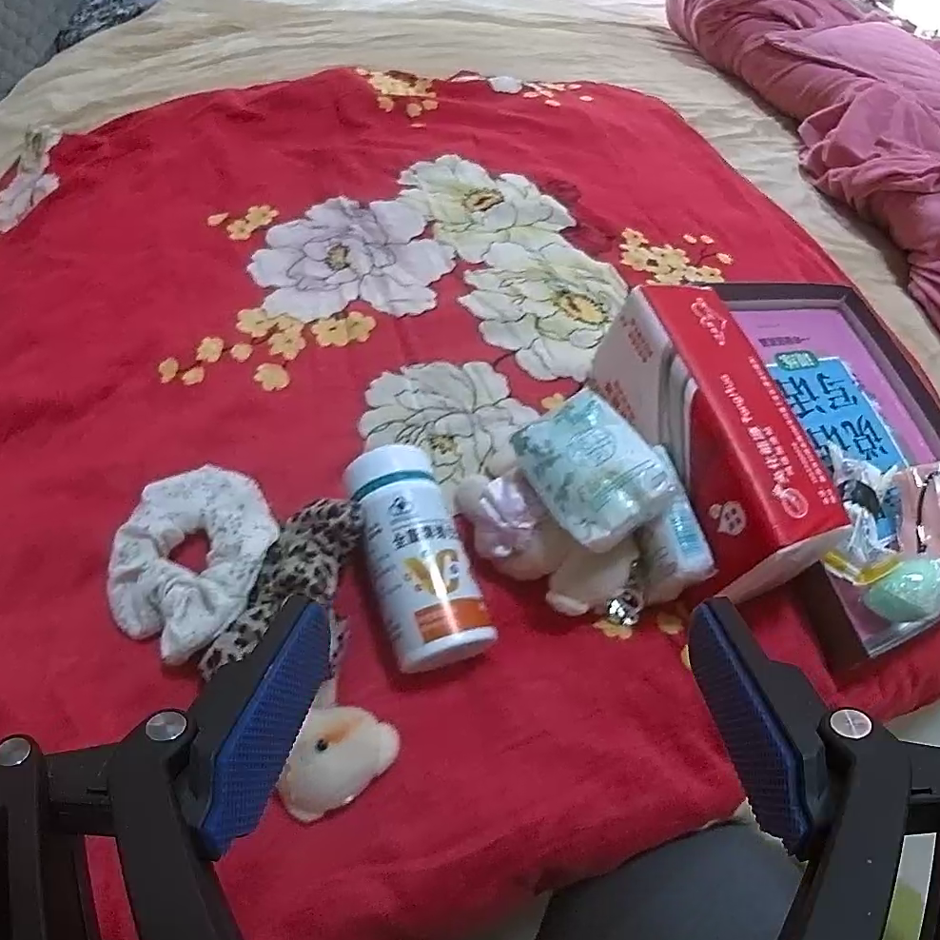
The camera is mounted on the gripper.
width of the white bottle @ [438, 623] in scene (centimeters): 4.6
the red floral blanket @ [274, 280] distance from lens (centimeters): 40.6
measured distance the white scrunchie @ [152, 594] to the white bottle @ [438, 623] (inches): 5.5
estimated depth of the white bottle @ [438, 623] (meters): 0.250
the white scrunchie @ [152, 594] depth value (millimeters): 238
